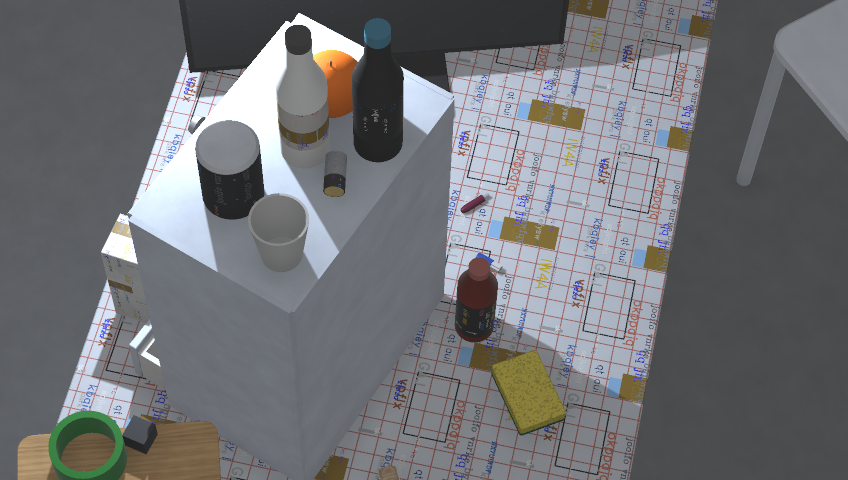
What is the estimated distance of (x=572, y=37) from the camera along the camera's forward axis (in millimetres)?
3100

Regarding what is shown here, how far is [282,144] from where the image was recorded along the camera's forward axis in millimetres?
2345

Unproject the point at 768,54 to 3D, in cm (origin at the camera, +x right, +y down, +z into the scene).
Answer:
(69.7, -37.5, 396.8)

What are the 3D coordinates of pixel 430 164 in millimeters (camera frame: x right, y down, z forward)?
(8, -95, 2466)

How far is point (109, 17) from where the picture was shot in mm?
3984

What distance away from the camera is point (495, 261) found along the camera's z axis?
9.464 feet

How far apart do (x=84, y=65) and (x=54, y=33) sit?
103 millimetres

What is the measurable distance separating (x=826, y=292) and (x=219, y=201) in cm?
173.0

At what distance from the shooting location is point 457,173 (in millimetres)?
2970

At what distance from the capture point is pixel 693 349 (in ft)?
11.914

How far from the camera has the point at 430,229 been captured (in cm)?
261.8

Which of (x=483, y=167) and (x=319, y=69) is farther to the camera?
(x=483, y=167)

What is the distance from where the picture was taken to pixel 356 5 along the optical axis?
2853mm

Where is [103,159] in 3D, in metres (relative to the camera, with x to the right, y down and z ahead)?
(-0.623, -0.156, 3.815)

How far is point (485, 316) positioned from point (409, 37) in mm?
458

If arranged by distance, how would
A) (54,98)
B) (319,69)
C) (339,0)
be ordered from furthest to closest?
(54,98), (339,0), (319,69)

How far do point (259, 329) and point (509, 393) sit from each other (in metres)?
0.525

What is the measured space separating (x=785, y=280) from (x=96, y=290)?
51.03 inches

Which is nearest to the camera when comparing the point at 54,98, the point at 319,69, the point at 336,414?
the point at 319,69

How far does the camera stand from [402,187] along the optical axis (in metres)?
2.407

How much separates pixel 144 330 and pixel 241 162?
1.819 feet

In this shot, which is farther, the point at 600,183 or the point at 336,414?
the point at 600,183
